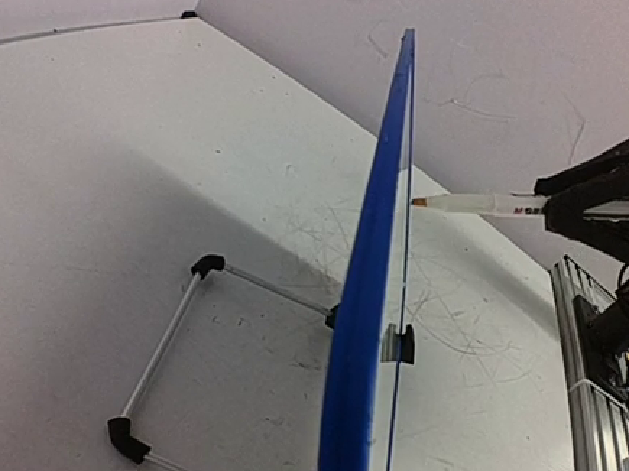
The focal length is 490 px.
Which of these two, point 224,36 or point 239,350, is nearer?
point 239,350

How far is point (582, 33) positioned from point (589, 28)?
0.57 inches

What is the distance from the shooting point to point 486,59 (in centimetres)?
66.6

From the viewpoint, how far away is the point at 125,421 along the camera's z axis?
0.739 feet

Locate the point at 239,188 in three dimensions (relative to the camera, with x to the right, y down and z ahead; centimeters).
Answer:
(-6.8, -4.2, 44.0)

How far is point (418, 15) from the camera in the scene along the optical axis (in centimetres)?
67.4

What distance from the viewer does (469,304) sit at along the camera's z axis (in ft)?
1.647

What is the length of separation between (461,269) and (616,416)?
0.257 meters

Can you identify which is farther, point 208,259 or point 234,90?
point 234,90

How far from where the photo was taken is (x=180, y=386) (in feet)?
0.860

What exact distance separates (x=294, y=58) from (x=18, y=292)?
24.29 inches

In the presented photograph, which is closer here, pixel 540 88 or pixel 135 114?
pixel 135 114

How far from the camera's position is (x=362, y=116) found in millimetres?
758

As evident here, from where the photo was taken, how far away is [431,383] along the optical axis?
0.374 metres

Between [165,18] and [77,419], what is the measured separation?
26.41 inches

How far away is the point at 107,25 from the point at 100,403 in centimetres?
56.6

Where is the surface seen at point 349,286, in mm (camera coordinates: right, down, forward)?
(5, 7, 67)

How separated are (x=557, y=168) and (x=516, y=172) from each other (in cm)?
6.5

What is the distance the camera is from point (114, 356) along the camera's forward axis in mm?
254

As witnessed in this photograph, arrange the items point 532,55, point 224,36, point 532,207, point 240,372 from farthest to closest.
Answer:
point 224,36, point 532,55, point 240,372, point 532,207

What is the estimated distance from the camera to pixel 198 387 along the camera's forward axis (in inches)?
10.54

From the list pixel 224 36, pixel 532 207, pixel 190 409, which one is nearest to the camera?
pixel 532 207

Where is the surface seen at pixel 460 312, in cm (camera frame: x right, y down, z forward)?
(14.8, 7.8, 48.0)
